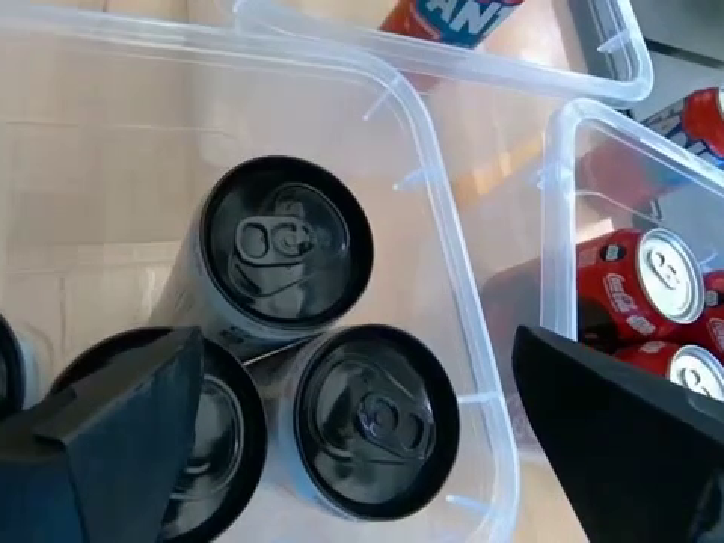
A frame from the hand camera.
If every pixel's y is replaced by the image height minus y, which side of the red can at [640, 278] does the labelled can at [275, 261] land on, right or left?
left
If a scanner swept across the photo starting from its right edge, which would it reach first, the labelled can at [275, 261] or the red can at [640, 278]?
the red can
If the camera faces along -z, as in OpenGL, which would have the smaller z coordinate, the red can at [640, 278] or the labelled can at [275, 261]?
the red can
